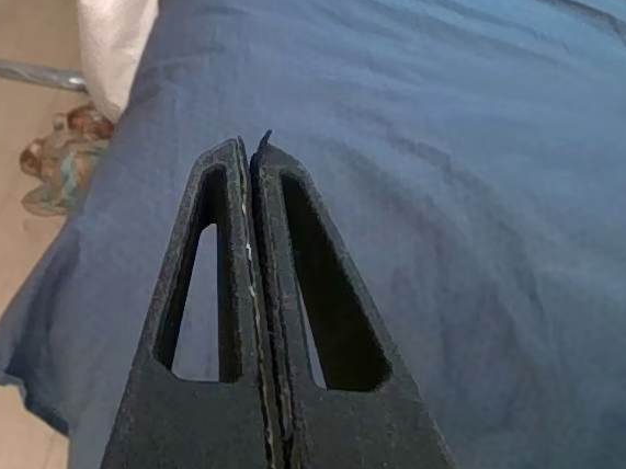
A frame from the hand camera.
Q: Please determine how far apart the surface at (272,2) and the surface at (43,193) are. Reply in plain English.
A: It comes to 70.5 centimetres.
Q: Please determine how far apart the surface at (469,93) and the surface at (227,36) are. Reply in plain English.
A: It comes to 17.0 centimetres.
Q: Please determine how far apart the surface at (568,282) and the surface at (546,49) are. Reply in plain English.
A: It comes to 23.9 centimetres.
Q: I want to know how far the surface at (457,416) is from the camera. Reply in plain English.
A: Looks like 42.2 centimetres.
